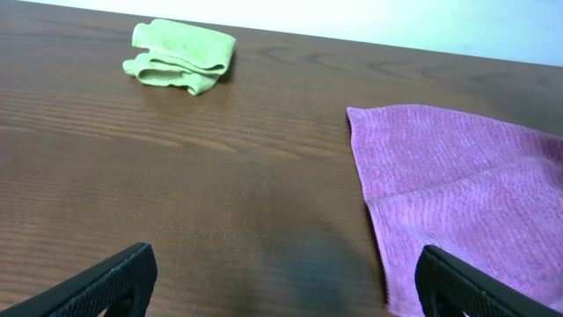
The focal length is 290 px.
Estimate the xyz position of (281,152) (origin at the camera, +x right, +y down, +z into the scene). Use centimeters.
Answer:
(-0.2, -0.7, 32.7)

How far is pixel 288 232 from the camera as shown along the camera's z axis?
25.5 cm

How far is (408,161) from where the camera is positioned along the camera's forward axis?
0.33 m

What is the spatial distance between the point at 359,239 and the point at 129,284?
212 mm

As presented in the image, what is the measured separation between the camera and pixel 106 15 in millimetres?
540

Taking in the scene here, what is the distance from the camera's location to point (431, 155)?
1.139ft

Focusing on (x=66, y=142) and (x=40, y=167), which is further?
(x=66, y=142)

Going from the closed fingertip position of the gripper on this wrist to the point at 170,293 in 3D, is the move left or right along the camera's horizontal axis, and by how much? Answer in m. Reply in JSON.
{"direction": "left", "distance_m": 0.083}

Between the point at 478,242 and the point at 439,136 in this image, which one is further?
the point at 439,136

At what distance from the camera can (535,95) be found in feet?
1.62

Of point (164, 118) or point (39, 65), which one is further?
point (39, 65)

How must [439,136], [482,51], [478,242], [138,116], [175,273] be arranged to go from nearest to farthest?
1. [175,273]
2. [478,242]
3. [138,116]
4. [439,136]
5. [482,51]

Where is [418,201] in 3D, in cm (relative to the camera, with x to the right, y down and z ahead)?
(13.8, 4.3, 29.2)

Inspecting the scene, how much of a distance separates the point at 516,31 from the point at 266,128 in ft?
1.91

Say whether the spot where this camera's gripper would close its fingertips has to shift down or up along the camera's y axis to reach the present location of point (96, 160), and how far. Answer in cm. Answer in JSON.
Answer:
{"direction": "up", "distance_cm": 3.2}

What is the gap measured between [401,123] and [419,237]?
0.566ft

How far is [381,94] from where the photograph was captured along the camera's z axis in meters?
0.44

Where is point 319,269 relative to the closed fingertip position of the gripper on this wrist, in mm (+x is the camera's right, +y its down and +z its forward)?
(30, 57, 140)

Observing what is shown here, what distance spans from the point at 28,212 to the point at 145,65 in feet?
0.68

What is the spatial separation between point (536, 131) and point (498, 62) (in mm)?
281

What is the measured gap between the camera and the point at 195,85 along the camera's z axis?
37.2 cm

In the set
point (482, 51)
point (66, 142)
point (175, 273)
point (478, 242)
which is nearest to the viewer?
point (175, 273)

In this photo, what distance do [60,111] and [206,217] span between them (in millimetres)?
239

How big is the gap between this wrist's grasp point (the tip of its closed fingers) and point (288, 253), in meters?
0.15

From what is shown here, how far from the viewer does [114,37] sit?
480mm

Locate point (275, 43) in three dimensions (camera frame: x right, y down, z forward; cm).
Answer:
(-1.5, -21.4, 52.7)

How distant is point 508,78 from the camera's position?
528mm
